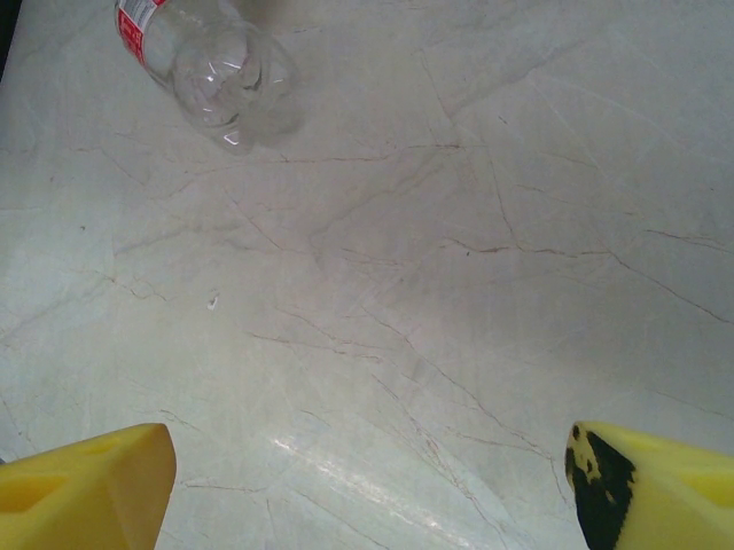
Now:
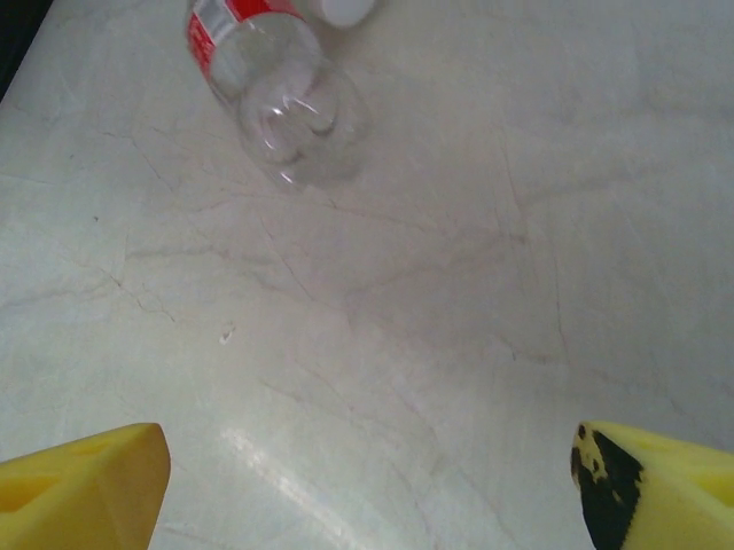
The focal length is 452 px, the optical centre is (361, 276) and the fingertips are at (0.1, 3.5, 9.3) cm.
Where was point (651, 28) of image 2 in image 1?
out of view
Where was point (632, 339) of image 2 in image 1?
[572, 211]
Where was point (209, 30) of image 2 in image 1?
[135, 20]
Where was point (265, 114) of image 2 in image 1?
[196, 81]
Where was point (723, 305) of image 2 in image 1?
[648, 158]
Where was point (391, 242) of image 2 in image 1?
[341, 179]
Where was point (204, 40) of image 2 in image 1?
[133, 31]
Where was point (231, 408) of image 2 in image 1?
[228, 365]
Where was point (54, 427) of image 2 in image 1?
[81, 421]
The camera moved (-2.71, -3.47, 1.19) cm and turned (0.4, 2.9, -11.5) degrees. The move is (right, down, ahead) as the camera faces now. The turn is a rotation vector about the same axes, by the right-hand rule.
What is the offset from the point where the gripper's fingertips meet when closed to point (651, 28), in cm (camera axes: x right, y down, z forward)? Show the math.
Match in image 1: out of view, so can't triangulate
Estimated depth ≈ 20.6 cm
Right of the camera ≈ 13.4 cm
Down from the camera ≈ -11.5 cm
Offset = (right, down, depth) - fingertips = (13.4, -11.5, 20.6) - (0.1, 3.5, 9.3) = (13.3, -15.0, 11.3) cm
If I closed now, would that point be between the fingertips? no
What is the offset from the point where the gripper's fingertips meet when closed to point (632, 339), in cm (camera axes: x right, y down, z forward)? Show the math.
Match in image 1: (572, 211)
Lens distortion: small
With the camera's turn undone = (572, 211) rotated by (-0.4, -2.9, 11.5) degrees = (553, 256)
Shift in y = 256 - 339 = -83 px
Pixels from centre = 256 - 276 = -20 px
Depth = (focal length · move down - pixels from centre · move ahead) / shift = (452 · (-3.47) - (-20) · 1.19) / (-83) = (-1568.44 - (-23.8)) / (-83) = -1544.64 / (-83) = 18.6 cm
Right of the camera = (x - centre x) · depth / focal length = (632 - 361) · 18.6 / 452 = 11.2 cm
Down from the camera = (y - centre y) · depth / focal length = (339 - 276) · 18.6 / 452 = 2.6 cm
Offset = (right, down, depth) - fingertips = (11.2, 2.6, 18.6) - (0.1, 3.5, 9.3) = (11.1, -0.9, 9.3) cm
If I closed now, would that point be between the fingertips? no
